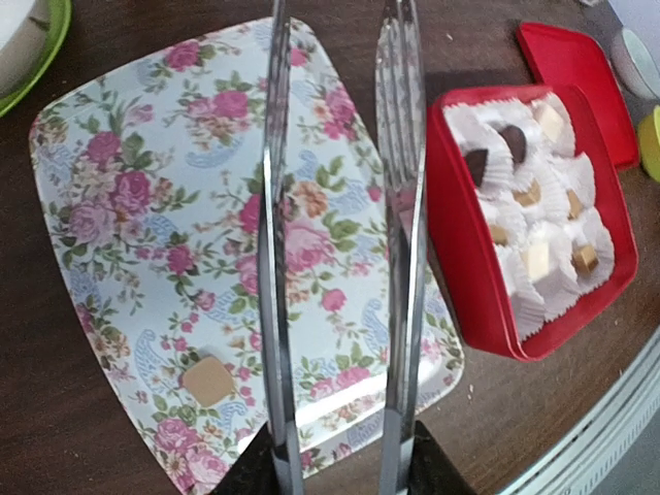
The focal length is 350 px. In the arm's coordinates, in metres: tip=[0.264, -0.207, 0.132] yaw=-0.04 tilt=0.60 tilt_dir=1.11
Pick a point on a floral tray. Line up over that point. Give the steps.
Floral tray: at (145, 155)
Spot straight below the gripper: (289, 361)
Gap right in the picture: about -0.098 m
Gap up in the picture: about 0.127 m
Picture right, in the arm's axes = (cos(yaw), sin(yaw)) = (cos(-0.04), sin(-0.04)) = (0.999, -0.040)
Picture up, in the arm's axes = (-sin(yaw), cos(yaw)) = (0.040, 0.999)
Move = gap right * picture right + gap up * picture up = -0.098 * (0.999, -0.040) + 0.127 * (0.040, 0.999) = (-0.093, 0.131) m
New position = tip + move = (0.264, -0.207) + (-0.093, 0.131) = (0.171, -0.076) m
Length of the move = sqrt((-0.093)^2 + 0.131^2) = 0.161 m
Lined up to begin with (within 0.02 m)? 0.161 >= 0.02, so no
